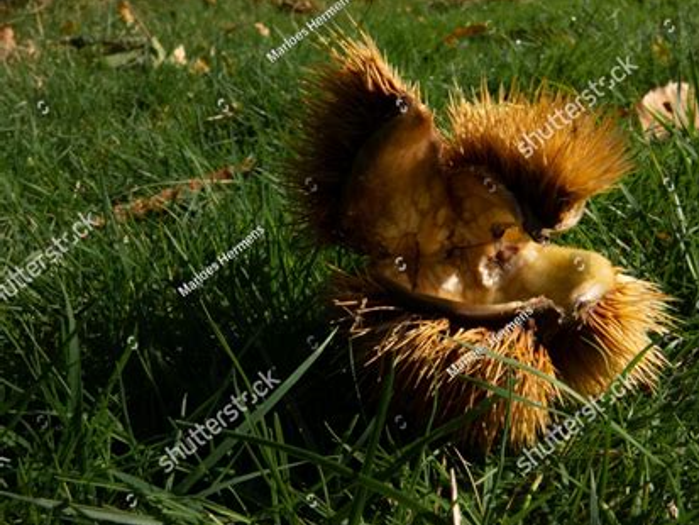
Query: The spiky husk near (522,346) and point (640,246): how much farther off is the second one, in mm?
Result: 109 millimeters
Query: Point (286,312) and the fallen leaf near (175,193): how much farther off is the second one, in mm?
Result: 146 millimeters
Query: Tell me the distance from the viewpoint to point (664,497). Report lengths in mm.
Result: 392 millimeters
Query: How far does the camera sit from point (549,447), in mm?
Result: 415 millimeters
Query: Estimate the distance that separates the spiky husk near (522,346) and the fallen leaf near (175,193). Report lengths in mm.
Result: 247 millimeters
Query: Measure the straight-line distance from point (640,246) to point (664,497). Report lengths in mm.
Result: 130 millimeters
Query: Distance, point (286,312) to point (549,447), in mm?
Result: 91 millimeters
